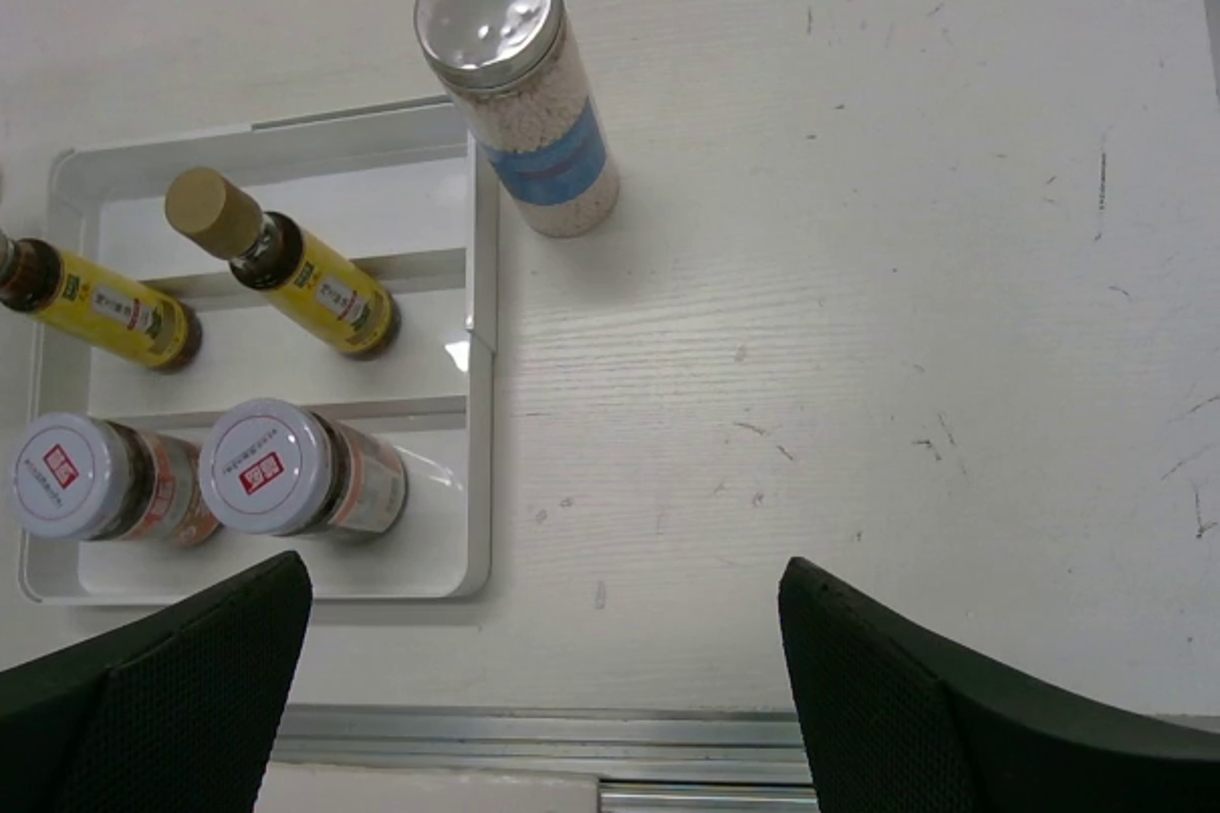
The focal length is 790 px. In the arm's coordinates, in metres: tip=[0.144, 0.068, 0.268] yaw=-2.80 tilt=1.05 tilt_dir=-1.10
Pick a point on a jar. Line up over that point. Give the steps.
Jar: pixel (501, 51)
Spot straight below the gripper: (675, 594)
Error right in the picture ≈ -0.049 m
Error up in the picture ≈ 0.201 m
Picture right, in the arm's axes = (cos(yaw), sin(yaw)) = (cos(-2.80), sin(-2.80)) = (-0.942, -0.335)
Picture up, in the arm's axes = (-sin(yaw), cos(yaw)) = (0.335, -0.942)
Move = error right * picture right + error up * picture up = -0.049 * (-0.942, -0.335) + 0.201 * (0.335, -0.942) = (0.113, -0.173) m
Goal = tip + move = (0.144, 0.068) + (0.113, -0.173) = (0.257, -0.105) m
Distance to move = sqrt(0.113^2 + (-0.173)^2) = 0.207 m
Already lined up (within 0.02 m)? 0.207 >= 0.02, so no
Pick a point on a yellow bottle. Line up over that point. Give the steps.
Yellow bottle: pixel (277, 259)
Spot straight below the gripper: (675, 594)
Error right in the picture ≈ -0.159 m
Error up in the picture ≈ 0.141 m
Picture right, in the arm's axes = (cos(yaw), sin(yaw)) = (cos(-2.80), sin(-2.80)) = (-0.942, -0.335)
Picture up, in the arm's axes = (-sin(yaw), cos(yaw)) = (0.335, -0.942)
Move = error right * picture right + error up * picture up = -0.159 * (-0.942, -0.335) + 0.141 * (0.335, -0.942) = (0.197, -0.080) m
Goal = tip + move = (0.144, 0.068) + (0.197, -0.080) = (0.341, -0.012) m
Distance to move = sqrt(0.197^2 + (-0.080)^2) = 0.213 m
Already lined up (within 0.02 m)? 0.213 >= 0.02, so no
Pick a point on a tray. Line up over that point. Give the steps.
Tray: pixel (394, 184)
Spot straight below the gripper: (675, 594)
Error right in the picture ≈ -0.160 m
Error up in the picture ≈ 0.236 m
Picture right, in the arm's axes = (cos(yaw), sin(yaw)) = (cos(-2.80), sin(-2.80)) = (-0.942, -0.335)
Picture up, in the arm's axes = (-sin(yaw), cos(yaw)) = (0.335, -0.942)
Move = error right * picture right + error up * picture up = -0.160 * (-0.942, -0.335) + 0.236 * (0.335, -0.942) = (0.230, -0.169) m
Goal = tip + move = (0.144, 0.068) + (0.230, -0.169) = (0.374, -0.101) m
Distance to move = sqrt(0.230^2 + (-0.169)^2) = 0.285 m
Already lined up (within 0.02 m)? 0.285 >= 0.02, so no
